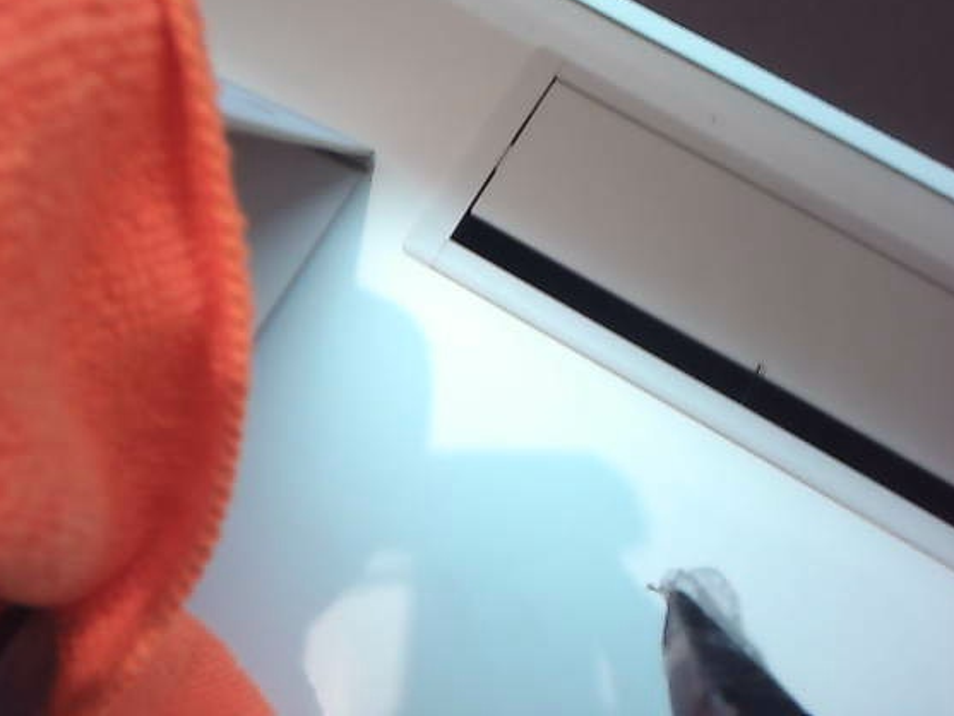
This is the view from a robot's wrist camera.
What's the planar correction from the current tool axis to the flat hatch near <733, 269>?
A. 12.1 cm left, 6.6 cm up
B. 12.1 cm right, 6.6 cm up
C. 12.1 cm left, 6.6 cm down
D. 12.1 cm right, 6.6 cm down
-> D.
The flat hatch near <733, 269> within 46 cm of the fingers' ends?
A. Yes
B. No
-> A.
